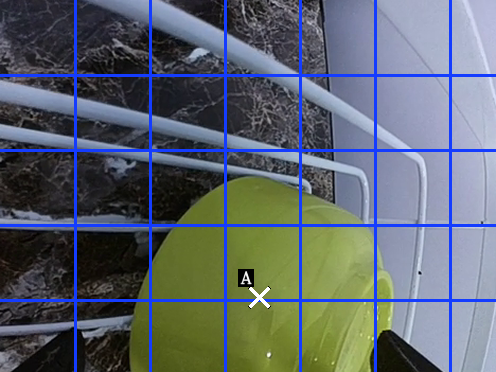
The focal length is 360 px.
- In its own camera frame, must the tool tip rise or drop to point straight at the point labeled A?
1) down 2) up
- 2
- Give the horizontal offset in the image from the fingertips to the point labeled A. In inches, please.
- Right 0.3 inches.
